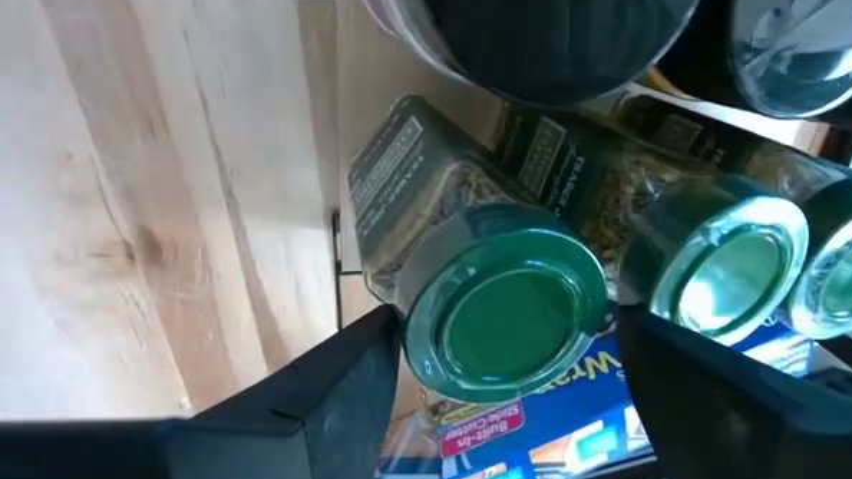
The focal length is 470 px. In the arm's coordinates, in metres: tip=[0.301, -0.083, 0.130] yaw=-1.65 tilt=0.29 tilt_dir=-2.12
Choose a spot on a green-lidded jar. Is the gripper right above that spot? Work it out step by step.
Green-lidded jar: at (505, 313)
Going straight down, the gripper lands at: (512, 324)
Error right in the image: about -0.005 m
Error up in the image: about 0.010 m
Image right, in the arm's axes = (cos(yaw), sin(yaw)) = (cos(-1.65), sin(-1.65)) = (-0.079, -0.997)
Image up, in the arm's axes = (-sin(yaw), cos(yaw)) = (0.997, -0.079)
Move = error right * image right + error up * image up = -0.005 * (-0.079, -0.997) + 0.010 * (0.997, -0.079) = (0.010, 0.004) m
New position = tip + move = (0.301, -0.083) + (0.010, 0.004) = (0.311, -0.079) m
Distance to move = sqrt(0.010^2 + 0.004^2) = 0.011 m
Lined up (within 0.02 m)? 0.011 < 0.02, so yes
